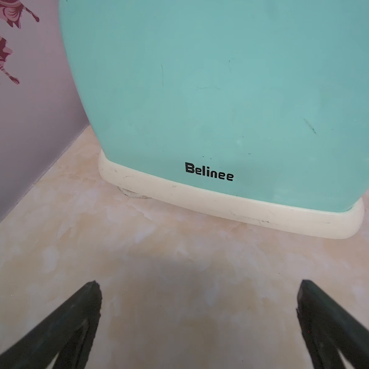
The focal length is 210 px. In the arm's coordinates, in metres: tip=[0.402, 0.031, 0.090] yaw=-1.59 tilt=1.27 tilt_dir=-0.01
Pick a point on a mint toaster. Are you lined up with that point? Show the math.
Mint toaster: pixel (250, 96)
Where the gripper would land if lowered straight down: (196, 336)
Error right in the image ≈ 0.031 m
Error up in the image ≈ 0.080 m
Image right, in the arm's axes = (cos(yaw), sin(yaw)) = (cos(-1.59), sin(-1.59)) = (-0.019, -1.000)
Image up, in the arm's axes = (-sin(yaw), cos(yaw)) = (1.000, -0.019)
Move = error right * image right + error up * image up = 0.031 * (-0.019, -1.000) + 0.080 * (1.000, -0.019) = (0.079, -0.033) m
Goal = tip + move = (0.402, 0.031) + (0.079, -0.033) = (0.481, -0.002) m
Length of the move = sqrt(0.079^2 + (-0.033)^2) = 0.086 m
Lined up (within 0.02 m)? 0.086 >= 0.02, so no
